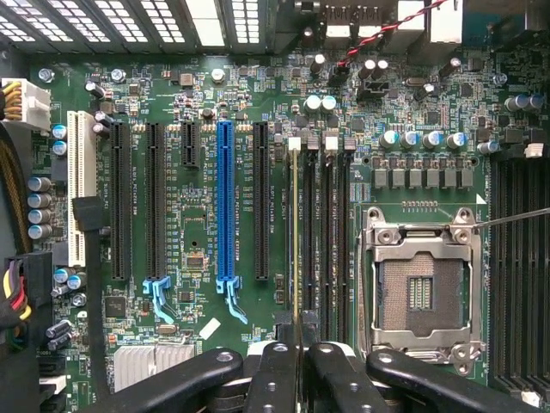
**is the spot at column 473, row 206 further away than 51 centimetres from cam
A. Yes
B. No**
B

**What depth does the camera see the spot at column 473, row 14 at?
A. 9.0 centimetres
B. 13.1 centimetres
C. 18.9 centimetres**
C

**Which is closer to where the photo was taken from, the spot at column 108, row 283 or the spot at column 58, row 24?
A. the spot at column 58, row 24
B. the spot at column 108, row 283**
A

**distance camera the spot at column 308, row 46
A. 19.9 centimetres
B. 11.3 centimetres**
A

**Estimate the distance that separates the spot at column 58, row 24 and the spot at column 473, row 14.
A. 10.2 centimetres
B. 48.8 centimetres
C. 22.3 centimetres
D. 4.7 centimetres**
C

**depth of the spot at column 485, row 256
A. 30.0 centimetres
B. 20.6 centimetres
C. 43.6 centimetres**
B

